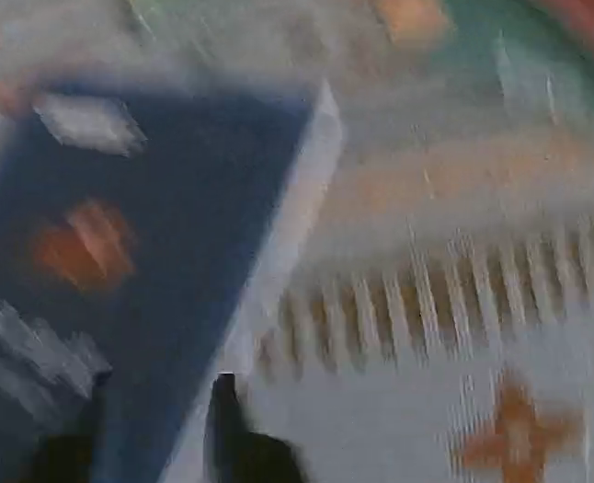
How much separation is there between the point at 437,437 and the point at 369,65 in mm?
155

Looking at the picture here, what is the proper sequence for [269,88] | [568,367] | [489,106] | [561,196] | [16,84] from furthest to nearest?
[16,84] → [269,88] → [489,106] → [561,196] → [568,367]

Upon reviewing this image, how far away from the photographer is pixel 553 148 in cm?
20.8

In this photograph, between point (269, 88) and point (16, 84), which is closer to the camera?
point (269, 88)

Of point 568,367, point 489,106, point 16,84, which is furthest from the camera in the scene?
point 16,84

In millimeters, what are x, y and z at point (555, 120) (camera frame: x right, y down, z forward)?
(108, -48, 211)

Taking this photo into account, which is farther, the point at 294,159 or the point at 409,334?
the point at 294,159

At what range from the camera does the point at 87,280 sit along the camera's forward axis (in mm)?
210

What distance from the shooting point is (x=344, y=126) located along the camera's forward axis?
0.750 feet

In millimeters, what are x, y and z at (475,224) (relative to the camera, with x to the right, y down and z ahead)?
(66, -6, 200)

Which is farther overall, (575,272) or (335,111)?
(335,111)

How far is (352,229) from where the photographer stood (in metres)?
0.208

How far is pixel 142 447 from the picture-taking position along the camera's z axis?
0.583 ft

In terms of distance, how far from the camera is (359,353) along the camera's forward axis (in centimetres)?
18.7

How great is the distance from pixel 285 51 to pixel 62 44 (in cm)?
13.6

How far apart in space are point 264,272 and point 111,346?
0.202 ft

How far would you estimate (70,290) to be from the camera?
0.209m

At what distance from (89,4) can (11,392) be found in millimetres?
234

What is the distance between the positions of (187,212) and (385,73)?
0.105 m

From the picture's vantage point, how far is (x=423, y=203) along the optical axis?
20.7 centimetres

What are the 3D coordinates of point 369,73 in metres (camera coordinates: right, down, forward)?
(0.034, -0.072, 0.239)

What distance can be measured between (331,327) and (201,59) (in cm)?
14.8

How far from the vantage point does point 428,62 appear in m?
0.234
